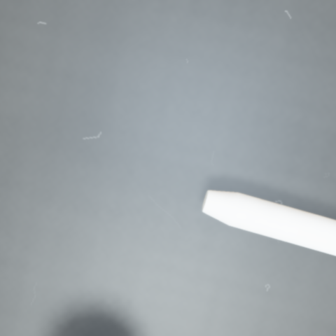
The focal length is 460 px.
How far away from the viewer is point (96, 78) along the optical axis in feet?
0.36

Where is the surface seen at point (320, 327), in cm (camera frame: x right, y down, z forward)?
(3.9, 4.0, 11.6)

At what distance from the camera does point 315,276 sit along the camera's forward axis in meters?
0.12

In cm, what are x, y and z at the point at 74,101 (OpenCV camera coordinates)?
(-2.3, -1.6, 11.0)

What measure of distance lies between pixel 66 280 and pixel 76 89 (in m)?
0.05

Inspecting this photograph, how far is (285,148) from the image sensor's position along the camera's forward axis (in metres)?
0.11

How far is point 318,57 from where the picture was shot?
0.11m

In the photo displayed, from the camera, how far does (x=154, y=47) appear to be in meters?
0.11

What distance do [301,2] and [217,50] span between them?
22mm

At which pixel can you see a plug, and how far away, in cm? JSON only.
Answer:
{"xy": [307, 229], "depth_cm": 10.5}

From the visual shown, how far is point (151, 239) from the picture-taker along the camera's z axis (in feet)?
0.38

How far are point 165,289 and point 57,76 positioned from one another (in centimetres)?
6.0

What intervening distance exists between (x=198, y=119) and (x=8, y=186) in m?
0.05

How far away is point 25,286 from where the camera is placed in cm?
11.7

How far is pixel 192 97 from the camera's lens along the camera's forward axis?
4.32 inches
